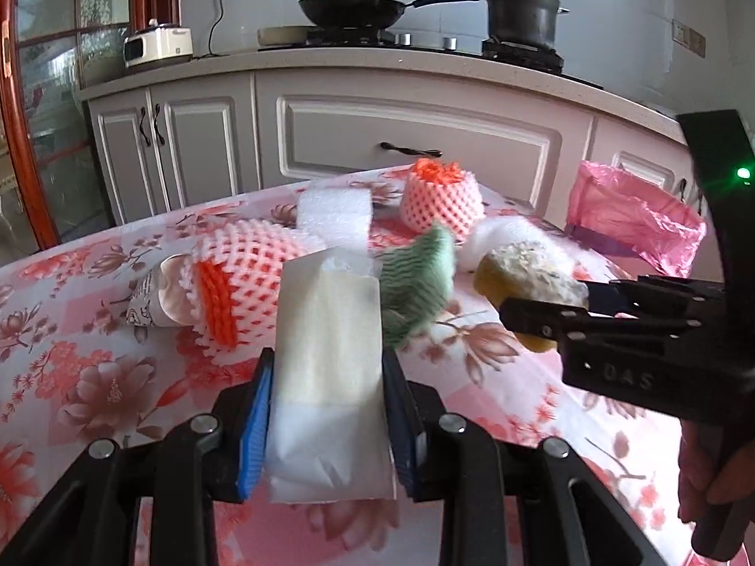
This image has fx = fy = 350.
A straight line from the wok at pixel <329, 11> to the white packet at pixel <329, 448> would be 0.986 metres long.
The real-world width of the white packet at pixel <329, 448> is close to 0.035 metres.
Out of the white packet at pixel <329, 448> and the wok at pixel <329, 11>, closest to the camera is the white packet.
